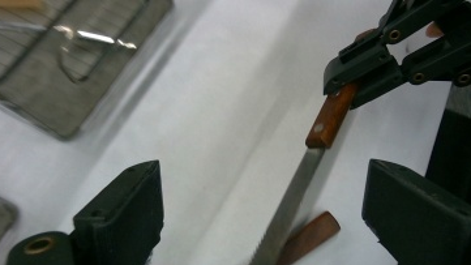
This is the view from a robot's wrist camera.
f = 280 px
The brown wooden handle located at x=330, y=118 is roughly 0.014 meters across.
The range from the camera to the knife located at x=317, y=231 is 0.189 meters.
